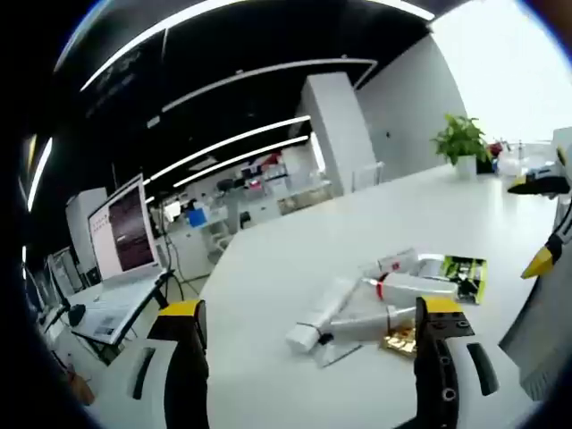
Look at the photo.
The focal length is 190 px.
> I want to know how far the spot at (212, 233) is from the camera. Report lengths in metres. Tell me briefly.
Maybe 2.56 m.
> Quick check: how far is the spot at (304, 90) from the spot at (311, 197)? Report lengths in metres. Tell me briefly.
My estimate is 2.50 m.
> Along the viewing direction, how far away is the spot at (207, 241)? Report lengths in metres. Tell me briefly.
Depth: 2.40 m.
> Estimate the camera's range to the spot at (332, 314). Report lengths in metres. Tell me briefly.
Around 0.26 m.
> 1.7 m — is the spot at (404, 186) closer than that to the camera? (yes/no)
Yes.
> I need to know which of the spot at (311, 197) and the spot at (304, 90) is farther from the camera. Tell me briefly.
The spot at (311, 197) is the farther one.
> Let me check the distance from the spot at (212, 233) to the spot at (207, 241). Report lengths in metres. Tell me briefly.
About 0.19 m.
